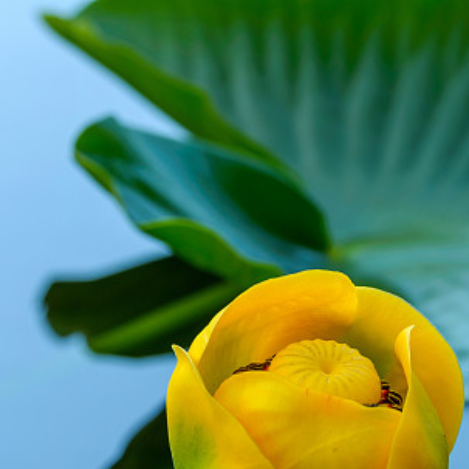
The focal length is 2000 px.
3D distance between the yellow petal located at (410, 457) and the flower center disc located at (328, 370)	3 centimetres
